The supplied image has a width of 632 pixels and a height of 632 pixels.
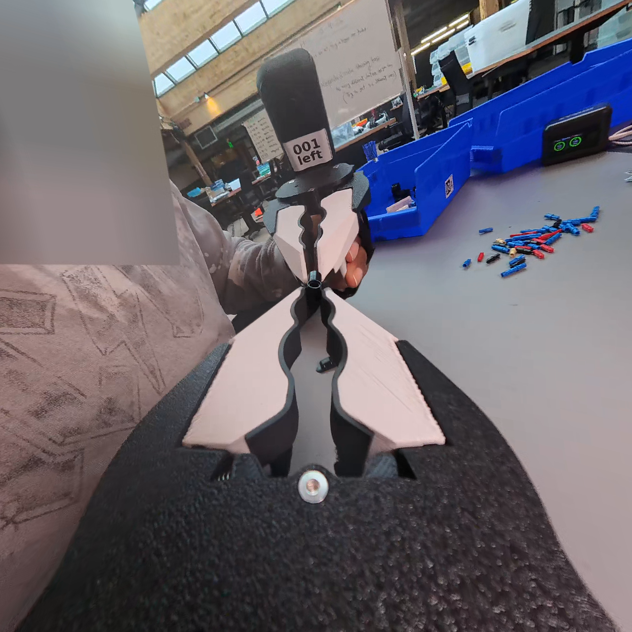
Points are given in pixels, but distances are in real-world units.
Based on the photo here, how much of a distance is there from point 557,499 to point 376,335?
0.444ft

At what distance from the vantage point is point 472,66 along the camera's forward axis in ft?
11.213

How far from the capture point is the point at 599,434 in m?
0.147

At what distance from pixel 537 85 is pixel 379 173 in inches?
14.30

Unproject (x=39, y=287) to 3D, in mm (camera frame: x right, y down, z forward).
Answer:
(-174, -18, 167)

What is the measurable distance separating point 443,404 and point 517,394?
15.2 cm

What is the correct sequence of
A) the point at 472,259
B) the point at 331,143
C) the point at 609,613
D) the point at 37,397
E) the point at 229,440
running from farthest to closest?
the point at 472,259, the point at 331,143, the point at 37,397, the point at 609,613, the point at 229,440

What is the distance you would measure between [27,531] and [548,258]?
0.450m

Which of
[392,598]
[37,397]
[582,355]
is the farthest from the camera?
[582,355]

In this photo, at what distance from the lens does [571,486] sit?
135 millimetres

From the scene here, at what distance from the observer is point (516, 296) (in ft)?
0.823

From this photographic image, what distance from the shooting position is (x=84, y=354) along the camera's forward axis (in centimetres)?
17.8

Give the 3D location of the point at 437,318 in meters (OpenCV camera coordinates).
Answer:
(0.124, 0.003, 0.272)

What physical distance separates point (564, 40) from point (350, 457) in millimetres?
3648

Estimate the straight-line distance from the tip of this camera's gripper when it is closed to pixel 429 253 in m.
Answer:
0.293

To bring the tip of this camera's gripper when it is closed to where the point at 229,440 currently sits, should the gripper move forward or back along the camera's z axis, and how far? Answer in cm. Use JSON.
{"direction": "back", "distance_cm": 8.9}

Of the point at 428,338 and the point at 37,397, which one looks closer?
the point at 37,397

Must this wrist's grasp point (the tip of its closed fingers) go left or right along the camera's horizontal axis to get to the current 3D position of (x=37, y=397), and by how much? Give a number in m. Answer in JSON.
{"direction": "left", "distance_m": 0.160}

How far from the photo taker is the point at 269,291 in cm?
41.4

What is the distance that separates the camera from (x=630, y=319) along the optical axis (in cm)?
18.9

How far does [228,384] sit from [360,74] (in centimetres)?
265.6

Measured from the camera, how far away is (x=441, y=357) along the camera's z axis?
23.2cm

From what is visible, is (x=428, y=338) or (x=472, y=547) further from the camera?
(x=428, y=338)

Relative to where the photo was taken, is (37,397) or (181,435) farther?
(37,397)

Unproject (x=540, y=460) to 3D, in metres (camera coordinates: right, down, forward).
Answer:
(0.126, 0.081, 0.149)

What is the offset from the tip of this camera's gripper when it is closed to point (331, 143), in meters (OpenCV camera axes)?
(0.014, -0.141, 0.086)

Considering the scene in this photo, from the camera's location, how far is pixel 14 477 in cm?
13.9
